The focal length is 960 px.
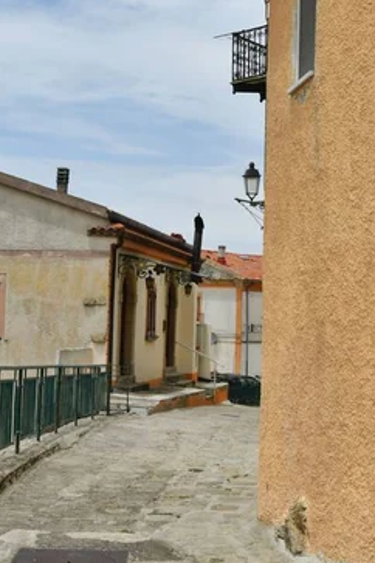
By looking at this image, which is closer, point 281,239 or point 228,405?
point 281,239

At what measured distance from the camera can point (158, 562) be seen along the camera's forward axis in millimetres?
6532

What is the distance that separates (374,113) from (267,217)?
8.30ft

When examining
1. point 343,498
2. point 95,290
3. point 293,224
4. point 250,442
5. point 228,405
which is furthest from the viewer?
point 228,405

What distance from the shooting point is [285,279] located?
24.2 ft

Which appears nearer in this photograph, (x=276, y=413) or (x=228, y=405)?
(x=276, y=413)

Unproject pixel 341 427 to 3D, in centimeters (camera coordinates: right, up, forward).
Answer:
(95, -90, 604)

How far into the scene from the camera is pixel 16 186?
68.0 ft

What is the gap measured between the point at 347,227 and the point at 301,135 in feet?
4.22

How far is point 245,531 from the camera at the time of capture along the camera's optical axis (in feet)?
25.1

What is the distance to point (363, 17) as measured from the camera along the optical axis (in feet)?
19.1

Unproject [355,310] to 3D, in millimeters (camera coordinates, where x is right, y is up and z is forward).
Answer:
(1018, -176, 5849)

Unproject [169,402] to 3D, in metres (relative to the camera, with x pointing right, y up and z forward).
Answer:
(-0.39, -2.65, 21.28)

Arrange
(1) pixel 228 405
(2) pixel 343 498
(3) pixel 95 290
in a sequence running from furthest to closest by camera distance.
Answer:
(1) pixel 228 405 → (3) pixel 95 290 → (2) pixel 343 498

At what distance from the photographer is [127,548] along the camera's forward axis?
6936 mm

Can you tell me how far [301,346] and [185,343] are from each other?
21810 mm

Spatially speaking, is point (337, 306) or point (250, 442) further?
point (250, 442)

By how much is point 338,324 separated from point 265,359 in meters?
1.85

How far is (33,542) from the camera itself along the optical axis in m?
6.99

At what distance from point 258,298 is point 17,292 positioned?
79.0 feet

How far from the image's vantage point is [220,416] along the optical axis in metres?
20.3

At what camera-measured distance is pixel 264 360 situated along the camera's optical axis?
793 centimetres

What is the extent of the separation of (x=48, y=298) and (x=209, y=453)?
27.3 feet
